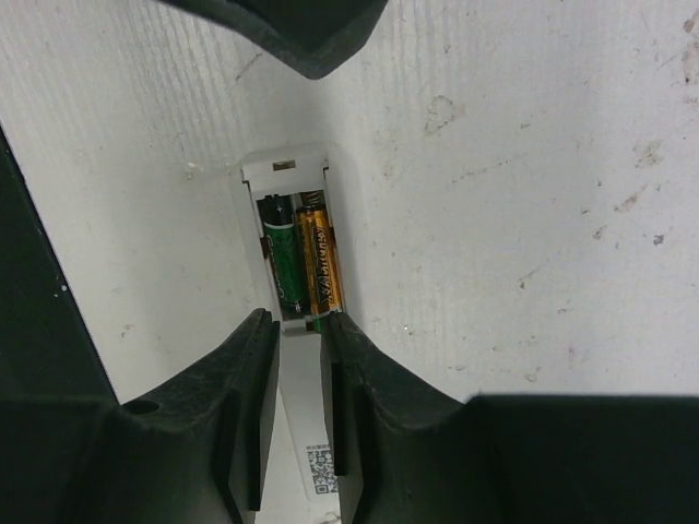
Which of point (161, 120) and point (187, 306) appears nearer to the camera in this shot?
point (161, 120)

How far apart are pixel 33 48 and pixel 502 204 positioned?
6.47 inches

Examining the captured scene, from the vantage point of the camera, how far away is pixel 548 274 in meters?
0.186

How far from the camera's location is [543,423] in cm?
3.4

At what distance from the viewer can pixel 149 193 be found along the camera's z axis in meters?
0.162

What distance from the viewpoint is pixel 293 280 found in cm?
15.7

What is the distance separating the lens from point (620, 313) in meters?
0.195

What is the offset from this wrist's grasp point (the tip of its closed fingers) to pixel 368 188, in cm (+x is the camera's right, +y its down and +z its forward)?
(2.3, -4.4, 1.8)

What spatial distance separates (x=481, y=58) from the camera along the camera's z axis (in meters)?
0.152

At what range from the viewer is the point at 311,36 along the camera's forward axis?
0.236 feet

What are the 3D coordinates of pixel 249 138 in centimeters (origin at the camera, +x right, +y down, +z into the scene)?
(-3.4, -4.2, 15.7)

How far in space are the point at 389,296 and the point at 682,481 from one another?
0.153m

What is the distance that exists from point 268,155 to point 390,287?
6.8 centimetres

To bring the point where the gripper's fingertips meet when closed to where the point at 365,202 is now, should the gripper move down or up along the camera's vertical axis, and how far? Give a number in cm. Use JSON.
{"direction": "up", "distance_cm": 3.9}

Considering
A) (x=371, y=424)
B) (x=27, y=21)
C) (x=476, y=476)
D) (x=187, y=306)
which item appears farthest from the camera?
(x=187, y=306)

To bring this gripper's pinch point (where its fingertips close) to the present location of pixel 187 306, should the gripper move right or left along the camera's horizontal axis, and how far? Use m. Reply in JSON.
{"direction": "left", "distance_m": 0.048}

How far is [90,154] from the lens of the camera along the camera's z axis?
6.12 inches

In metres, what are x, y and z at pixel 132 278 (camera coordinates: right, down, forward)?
(-0.084, 0.007, 0.176)

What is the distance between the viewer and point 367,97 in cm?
15.4

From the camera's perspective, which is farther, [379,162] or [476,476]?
[379,162]

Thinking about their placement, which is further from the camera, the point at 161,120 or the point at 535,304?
the point at 535,304

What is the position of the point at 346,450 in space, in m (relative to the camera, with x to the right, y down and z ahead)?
(-0.001, 0.038, 0.096)

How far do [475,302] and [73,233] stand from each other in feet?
0.508

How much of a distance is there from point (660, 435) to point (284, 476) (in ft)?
0.713

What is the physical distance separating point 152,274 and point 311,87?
0.299 feet

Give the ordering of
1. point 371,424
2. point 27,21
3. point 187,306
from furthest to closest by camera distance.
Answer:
point 187,306 → point 27,21 → point 371,424

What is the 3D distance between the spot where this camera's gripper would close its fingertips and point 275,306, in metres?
0.017
